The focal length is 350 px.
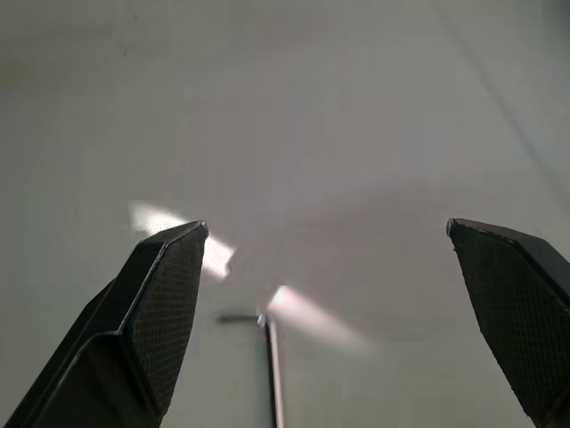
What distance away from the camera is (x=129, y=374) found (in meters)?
0.062

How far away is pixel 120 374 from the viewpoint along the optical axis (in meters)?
0.061

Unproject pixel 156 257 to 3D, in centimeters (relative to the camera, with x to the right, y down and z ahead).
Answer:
(-2.5, 0.9, 7.2)

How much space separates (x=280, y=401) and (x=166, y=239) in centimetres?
11.2

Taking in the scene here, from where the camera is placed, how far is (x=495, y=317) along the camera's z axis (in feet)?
0.262

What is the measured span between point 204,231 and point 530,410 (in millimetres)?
85

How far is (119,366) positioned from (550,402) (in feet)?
0.254

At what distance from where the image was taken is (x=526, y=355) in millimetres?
69

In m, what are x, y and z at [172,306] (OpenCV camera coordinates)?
(-0.023, 0.020, 0.076)

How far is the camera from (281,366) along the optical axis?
16.5cm

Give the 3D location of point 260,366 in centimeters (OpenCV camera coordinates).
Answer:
(-0.9, 7.0, 16.4)

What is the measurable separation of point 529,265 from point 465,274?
0.028 meters

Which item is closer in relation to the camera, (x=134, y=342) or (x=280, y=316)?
(x=134, y=342)

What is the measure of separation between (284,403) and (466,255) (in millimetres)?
107

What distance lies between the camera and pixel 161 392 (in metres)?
0.069

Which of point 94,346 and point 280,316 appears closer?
point 94,346

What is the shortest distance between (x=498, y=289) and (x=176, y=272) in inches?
2.84

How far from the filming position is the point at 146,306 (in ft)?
0.209

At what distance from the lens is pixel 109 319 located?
0.059 meters

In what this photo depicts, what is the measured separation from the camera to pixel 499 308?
7.8 cm
